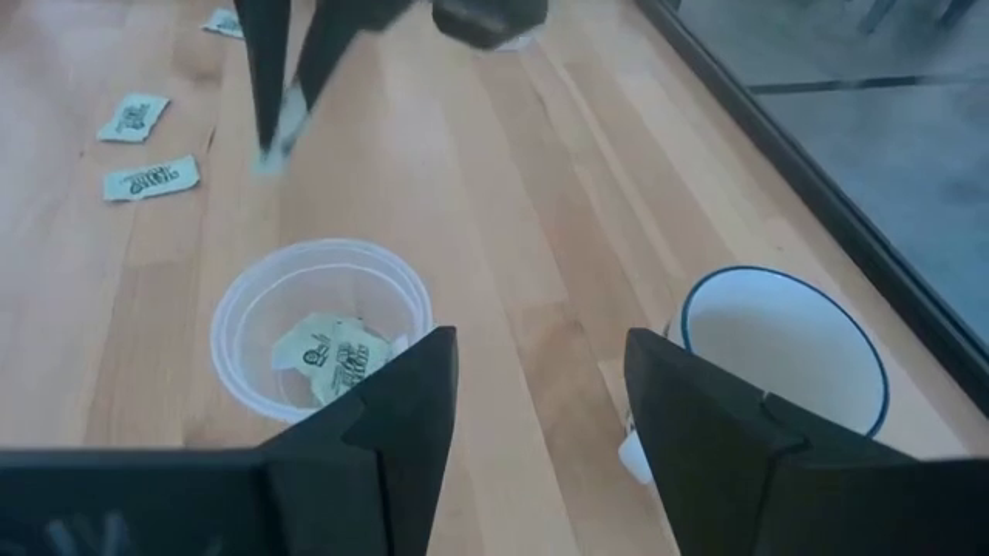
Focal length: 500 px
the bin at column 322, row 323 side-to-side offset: left by 10.9 centimetres
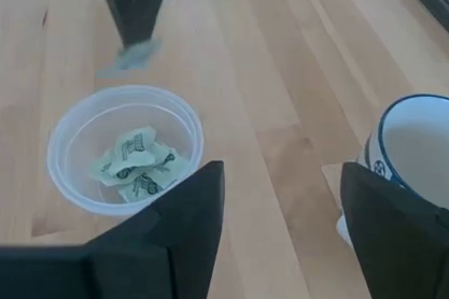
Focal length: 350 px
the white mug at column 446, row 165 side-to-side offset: right by 12.5 centimetres
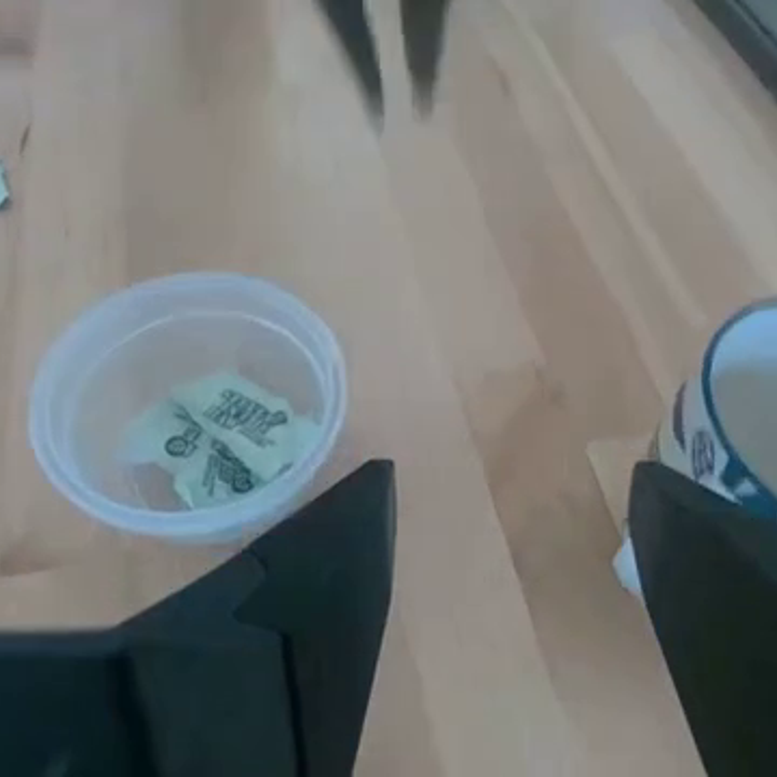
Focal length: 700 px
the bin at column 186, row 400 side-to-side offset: left by 11.5 centimetres
